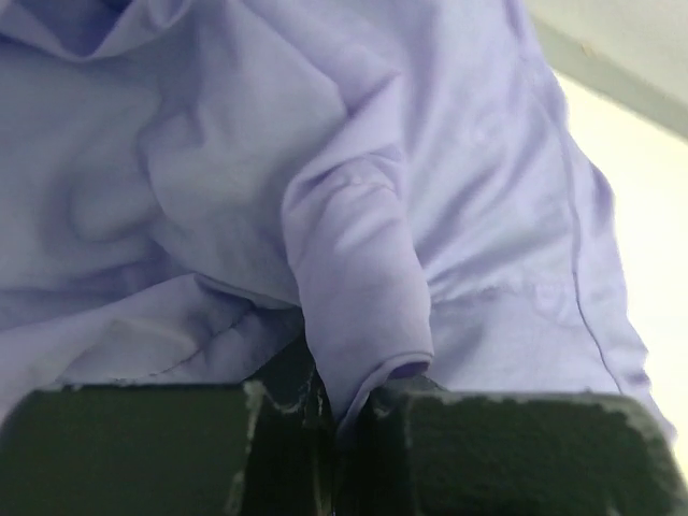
- Now determine: point (570,235) or the jacket at (323,161), which is farther from the camera?
- point (570,235)
- depth from camera for point (554,182)
Report lengths in m.
- 0.177 m
- depth from camera for point (149,206)
Report lengths in m.
- 0.118 m
- Could you estimate how much farther point (431,229) is from the camera than point (288,73) (m)?
- 0.026 m
